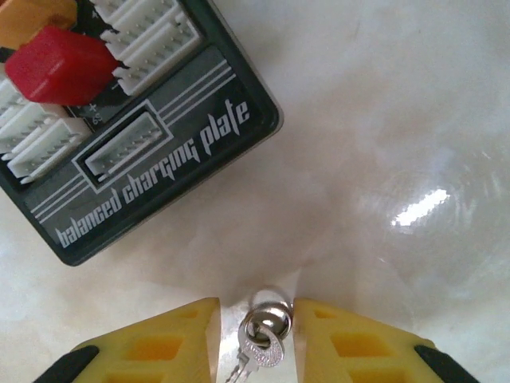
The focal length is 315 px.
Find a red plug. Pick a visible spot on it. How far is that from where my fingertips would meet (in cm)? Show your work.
Where the fingertips would meet: at (256, 313), depth ≈ 9.3 cm
Red plug: at (56, 64), depth ≈ 5.8 cm
Ahead = object depth - fingertip depth = 5.8 - 9.3 = -3.5 cm
Right of the fingertips ≈ -3.8 cm
Down from the fingertips ≈ -6.0 cm
Distance = sqrt(ahead^2 + right^2 + down^2) = sqrt((-3.5)^2 + (-3.8)^2 + (-6.0)^2) = 7.9 cm
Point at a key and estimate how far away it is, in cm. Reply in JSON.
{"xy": [261, 335], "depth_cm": 9.6}
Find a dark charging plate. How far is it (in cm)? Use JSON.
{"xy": [151, 151], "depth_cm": 6.9}
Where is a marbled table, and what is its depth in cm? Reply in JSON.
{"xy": [415, 120], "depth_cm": 7.7}
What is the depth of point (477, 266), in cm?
8.3
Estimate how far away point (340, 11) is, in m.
0.073
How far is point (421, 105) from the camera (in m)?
0.076
